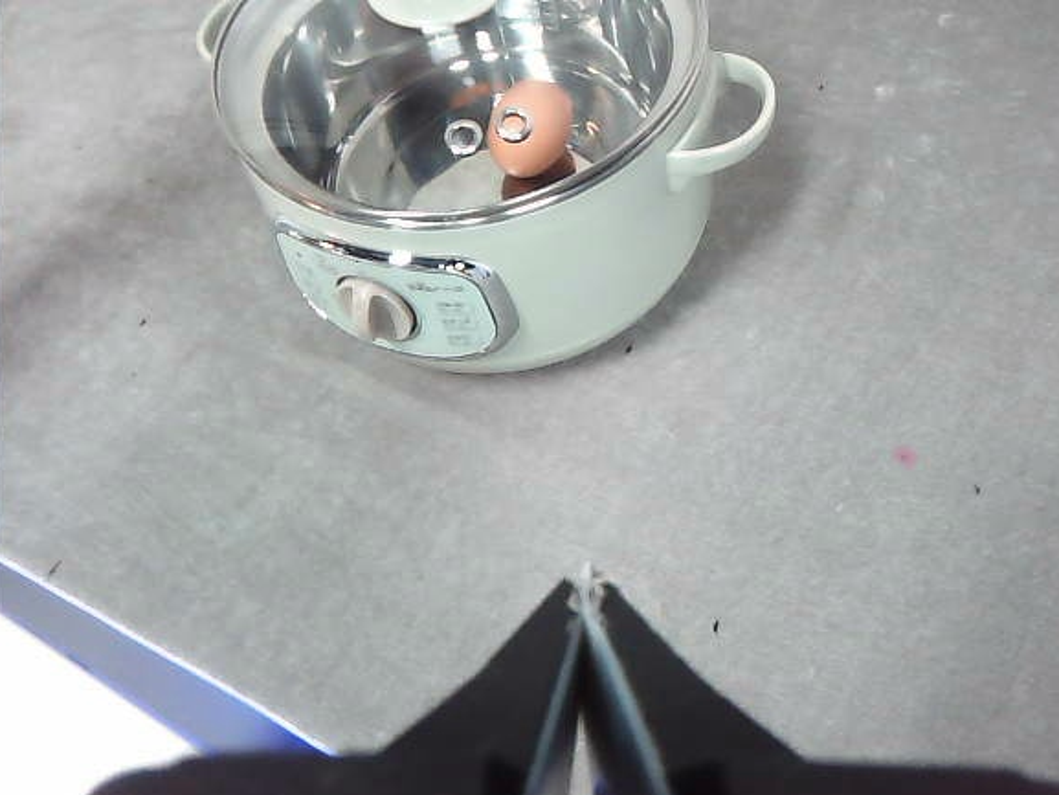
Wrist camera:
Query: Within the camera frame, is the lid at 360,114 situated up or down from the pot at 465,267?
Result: up
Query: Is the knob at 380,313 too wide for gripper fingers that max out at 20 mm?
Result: yes
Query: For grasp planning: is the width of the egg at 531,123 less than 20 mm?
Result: no
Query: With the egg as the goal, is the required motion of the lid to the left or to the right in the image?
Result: right
